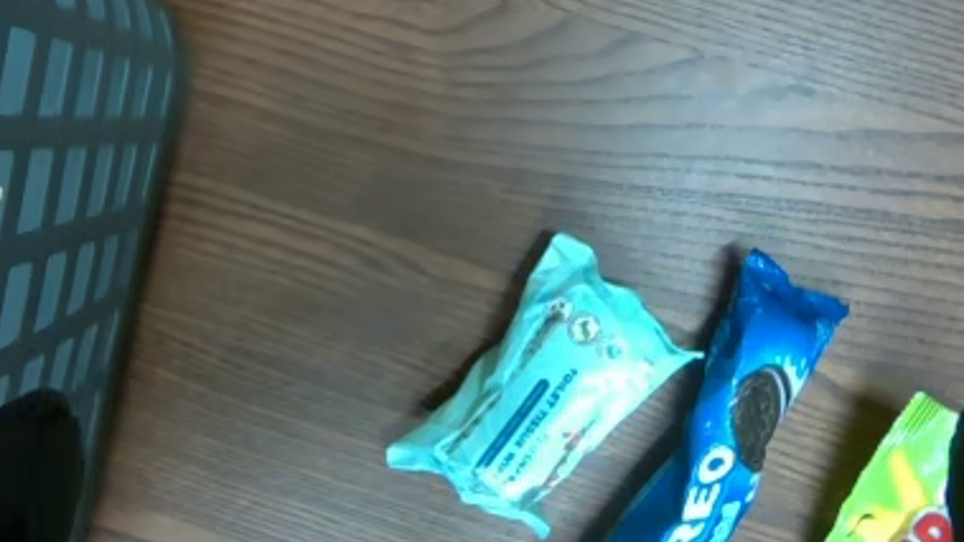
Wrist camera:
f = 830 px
Operator: left or right of the jaws: the blue Oreo pack at (728, 446)
Robot: right
Operator: How should the TCP move vertically in its camera image, up or down, to point straight at the Haribo bag at (886, 528)?
Robot: down
Operator: In this picture, the mint-green packet at (548, 380) is left of the gripper or right?
Robot: right
Operator: The Haribo bag at (886, 528), relative to the gripper: left side or right side?
Robot: right
Operator: Measured only along the gripper's pointing direction, how far away from the fingertips is the blue Oreo pack at (728, 446)? (in cm)
Robot: 18.1 cm
